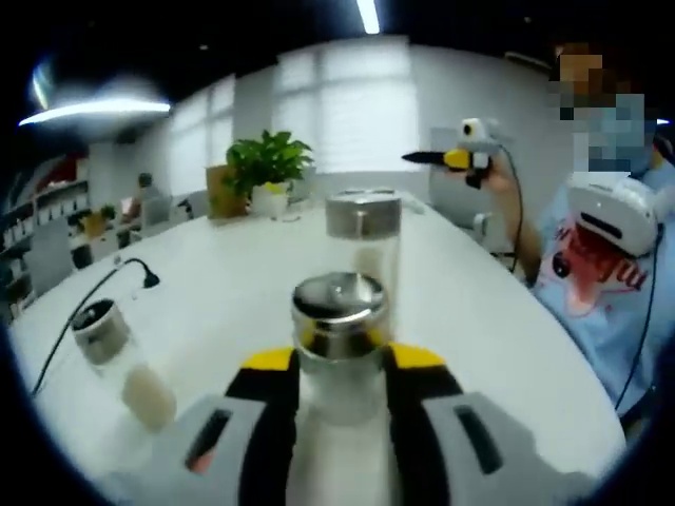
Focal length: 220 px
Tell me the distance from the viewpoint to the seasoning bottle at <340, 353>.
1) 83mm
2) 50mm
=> 1
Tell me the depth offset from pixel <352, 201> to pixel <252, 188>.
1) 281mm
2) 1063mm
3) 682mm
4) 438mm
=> 3
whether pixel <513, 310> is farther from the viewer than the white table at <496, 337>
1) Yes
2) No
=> 1
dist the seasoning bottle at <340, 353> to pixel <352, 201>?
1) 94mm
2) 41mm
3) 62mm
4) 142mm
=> 1
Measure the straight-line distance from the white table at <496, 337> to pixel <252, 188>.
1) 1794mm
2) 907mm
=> 2
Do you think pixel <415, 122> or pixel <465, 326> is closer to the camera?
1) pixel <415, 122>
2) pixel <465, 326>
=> 2
